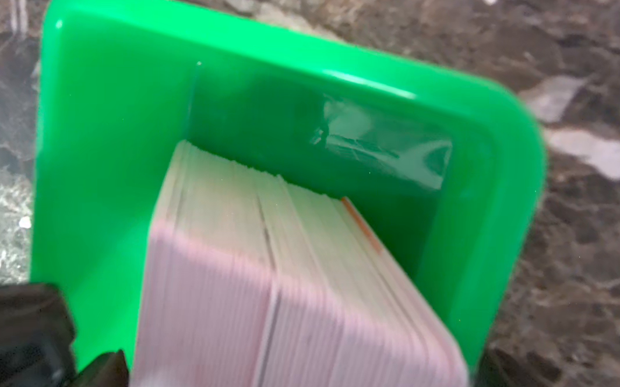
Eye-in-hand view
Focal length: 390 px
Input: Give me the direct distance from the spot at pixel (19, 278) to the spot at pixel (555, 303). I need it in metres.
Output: 0.195 m
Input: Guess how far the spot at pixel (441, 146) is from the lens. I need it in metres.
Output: 0.094 m
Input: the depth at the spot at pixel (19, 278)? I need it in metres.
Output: 0.168 m
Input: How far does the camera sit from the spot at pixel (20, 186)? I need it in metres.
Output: 0.156 m
